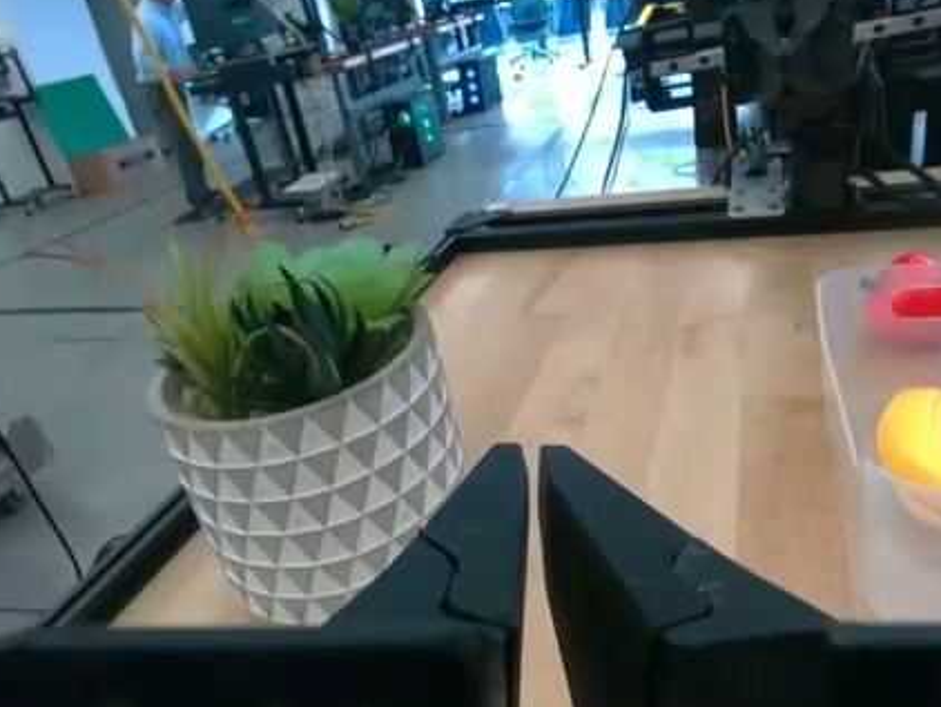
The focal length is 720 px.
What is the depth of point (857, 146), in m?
0.639
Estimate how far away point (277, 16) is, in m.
3.923
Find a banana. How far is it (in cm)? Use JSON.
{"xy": [917, 442], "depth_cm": 33.9}
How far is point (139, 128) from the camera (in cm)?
564.2
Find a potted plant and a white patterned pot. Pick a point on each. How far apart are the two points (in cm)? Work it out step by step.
Potted plant: at (297, 395), depth: about 29.7 cm
White patterned pot: at (317, 482), depth: about 29.7 cm
Offset across the image: about 3.7 cm
Depth offset = 29.7 - 29.7 = 0.0 cm
Distance = sqrt(offset across the image^2 + depth offset^2) = sqrt(3.7^2 + 0.0^2) = 3.7 cm
